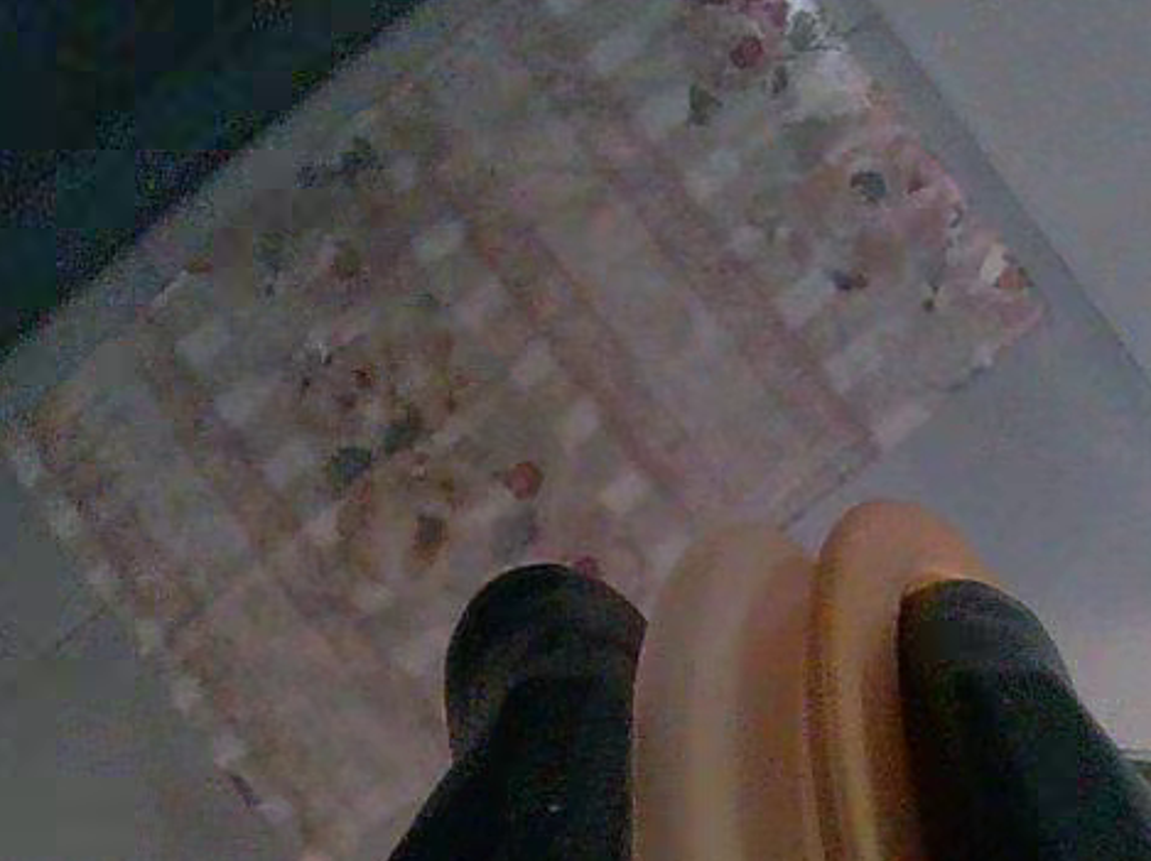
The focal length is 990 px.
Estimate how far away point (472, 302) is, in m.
0.669
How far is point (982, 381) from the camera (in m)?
0.630
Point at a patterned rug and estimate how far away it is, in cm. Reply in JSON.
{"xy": [627, 275], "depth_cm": 65.6}
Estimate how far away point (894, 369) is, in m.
0.636
